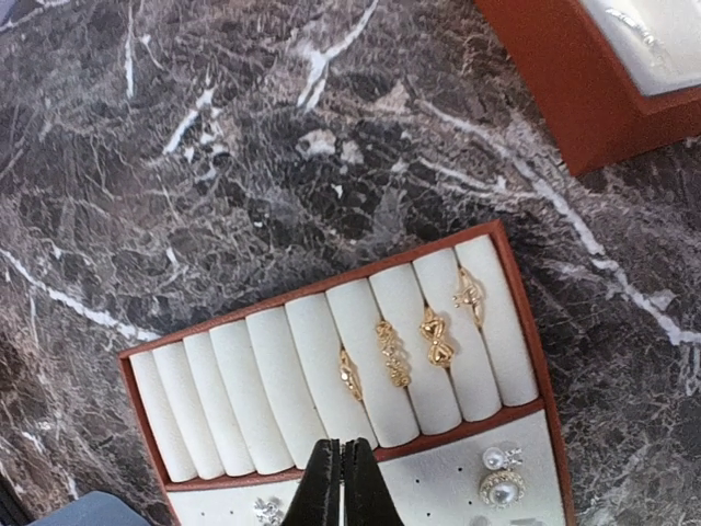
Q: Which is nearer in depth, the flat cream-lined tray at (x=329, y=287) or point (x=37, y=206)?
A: flat cream-lined tray at (x=329, y=287)
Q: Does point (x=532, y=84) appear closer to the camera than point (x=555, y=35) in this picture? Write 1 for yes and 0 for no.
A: 0
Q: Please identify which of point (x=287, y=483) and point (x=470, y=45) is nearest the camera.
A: point (x=287, y=483)
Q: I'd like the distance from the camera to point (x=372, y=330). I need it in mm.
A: 116
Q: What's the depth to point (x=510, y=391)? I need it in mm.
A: 106
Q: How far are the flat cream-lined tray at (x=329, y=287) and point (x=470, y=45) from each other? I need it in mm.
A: 119
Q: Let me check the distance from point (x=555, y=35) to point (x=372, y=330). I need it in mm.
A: 113
